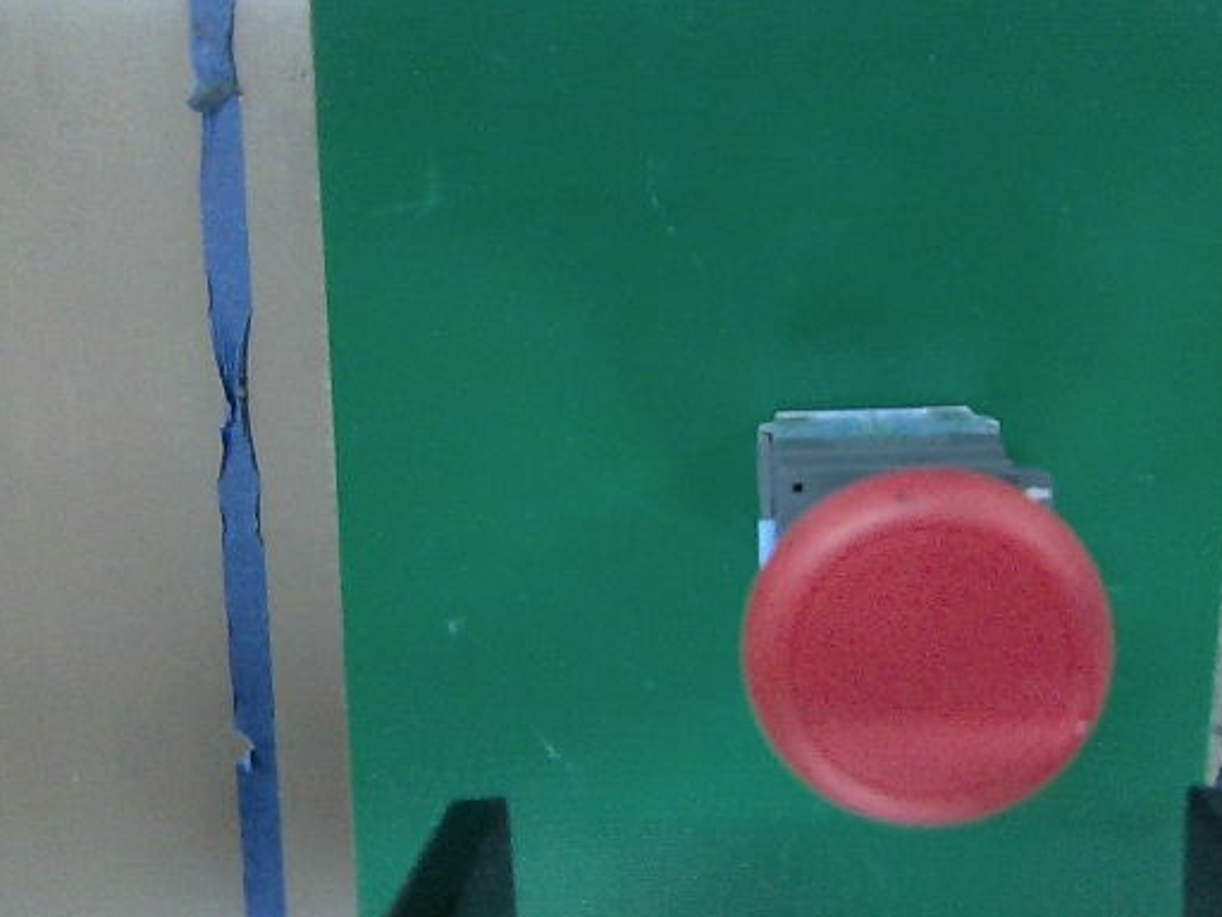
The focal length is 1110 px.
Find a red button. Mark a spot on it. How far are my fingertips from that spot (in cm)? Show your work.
Where the fingertips would meet: at (840, 818), depth ~ 16.0 cm
Red button: at (932, 650), depth ~ 13.7 cm
Forward = object depth - fingertip depth = 13.7 - 16.0 = -2.3 cm
Right of the fingertips ~ 0.9 cm
Down from the fingertips ~ -2.9 cm
Straight-line distance = sqrt(forward**2 + right**2 + down**2) = sqrt((-2.3)**2 + 0.9**2 + (-2.9)**2) = 3.8 cm
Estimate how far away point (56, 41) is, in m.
0.239
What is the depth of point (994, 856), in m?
0.198
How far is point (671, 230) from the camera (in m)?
0.178
